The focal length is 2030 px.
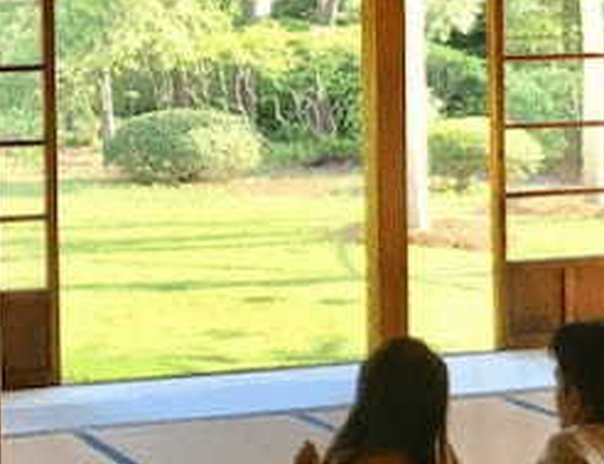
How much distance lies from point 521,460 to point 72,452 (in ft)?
5.37

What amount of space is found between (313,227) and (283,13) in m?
2.16

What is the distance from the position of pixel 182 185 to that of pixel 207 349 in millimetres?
3248

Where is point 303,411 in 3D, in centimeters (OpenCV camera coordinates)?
(0, 74, 833)

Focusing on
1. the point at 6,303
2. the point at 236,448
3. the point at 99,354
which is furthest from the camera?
the point at 99,354

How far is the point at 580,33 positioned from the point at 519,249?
1198 millimetres

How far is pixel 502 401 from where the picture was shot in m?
8.48

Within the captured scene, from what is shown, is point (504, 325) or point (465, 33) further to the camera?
point (465, 33)

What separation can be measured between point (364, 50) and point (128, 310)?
22.6ft

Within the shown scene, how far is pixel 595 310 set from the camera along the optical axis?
10.2m

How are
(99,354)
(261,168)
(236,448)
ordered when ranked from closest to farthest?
(236,448) → (99,354) → (261,168)

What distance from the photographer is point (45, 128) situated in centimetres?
909

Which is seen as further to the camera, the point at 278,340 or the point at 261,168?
the point at 261,168

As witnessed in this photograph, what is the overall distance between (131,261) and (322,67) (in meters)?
2.92

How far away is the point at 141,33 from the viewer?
17.5 meters

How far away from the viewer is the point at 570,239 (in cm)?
1072

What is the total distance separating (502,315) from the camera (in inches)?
395

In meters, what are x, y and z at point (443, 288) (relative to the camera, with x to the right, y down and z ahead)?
(1.07, 0.43, 15.35)

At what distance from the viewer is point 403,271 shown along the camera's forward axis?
8643 mm

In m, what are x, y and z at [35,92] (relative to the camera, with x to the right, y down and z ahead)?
(-1.20, -0.63, 9.09)

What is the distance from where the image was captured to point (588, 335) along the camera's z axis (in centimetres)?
445

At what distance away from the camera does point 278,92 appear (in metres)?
18.0

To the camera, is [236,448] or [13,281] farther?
[13,281]
